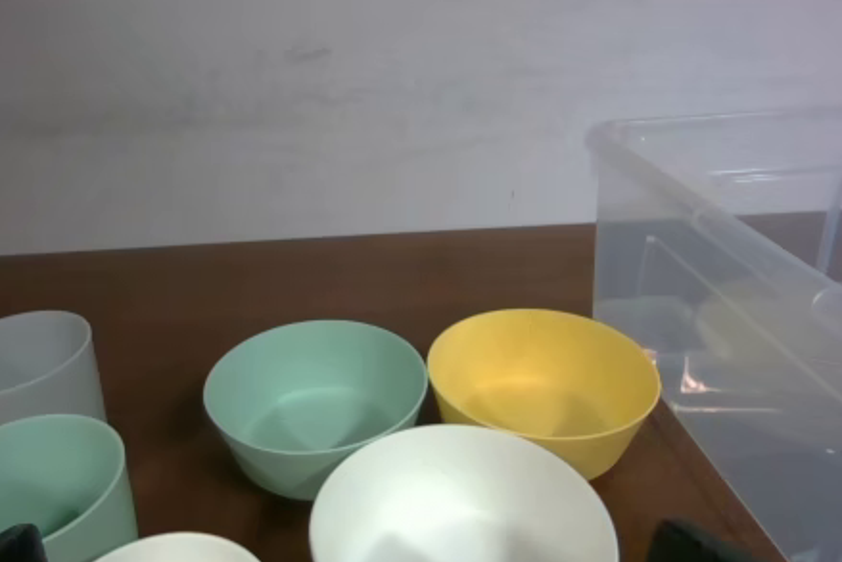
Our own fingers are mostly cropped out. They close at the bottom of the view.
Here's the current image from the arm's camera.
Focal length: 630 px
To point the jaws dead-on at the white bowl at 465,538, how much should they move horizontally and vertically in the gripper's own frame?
Move the gripper 5.0 cm right and 13.6 cm down.
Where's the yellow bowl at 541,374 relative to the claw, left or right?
My answer: right.
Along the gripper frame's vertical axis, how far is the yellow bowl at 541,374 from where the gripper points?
Shift 12.1 cm down.
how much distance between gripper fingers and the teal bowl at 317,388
Close to 29.9 cm.
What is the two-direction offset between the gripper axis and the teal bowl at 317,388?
The alignment correction needed for the teal bowl at 317,388 in the end effector's frame is 2.4 cm left and 13.1 cm down.
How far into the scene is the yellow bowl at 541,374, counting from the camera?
38.9 cm.
